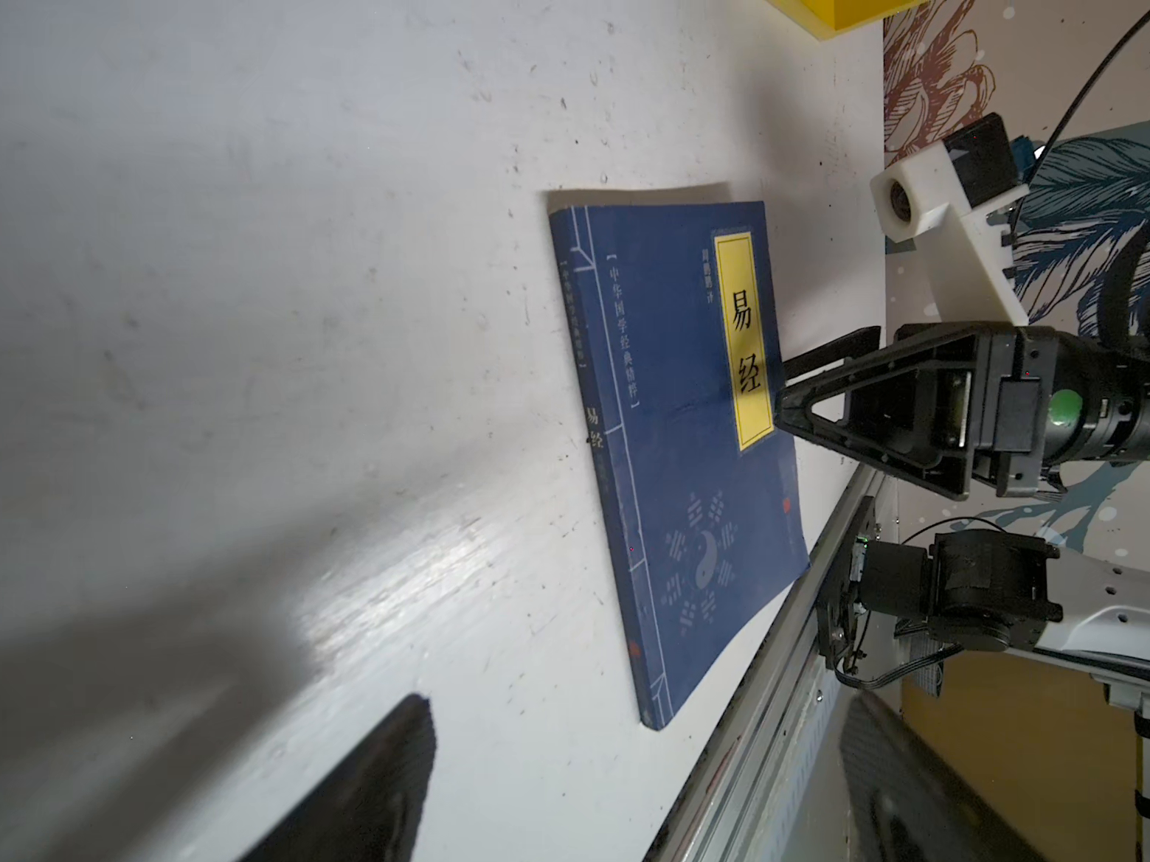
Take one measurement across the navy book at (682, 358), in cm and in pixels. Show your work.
Actual size ≈ 18.3 cm
Edges: (655, 206), (732, 637)
Size in the image = √((732 − 655)² + (637 − 206)²) = 438 px
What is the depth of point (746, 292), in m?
0.234
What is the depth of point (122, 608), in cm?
7.9
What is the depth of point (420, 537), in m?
0.120
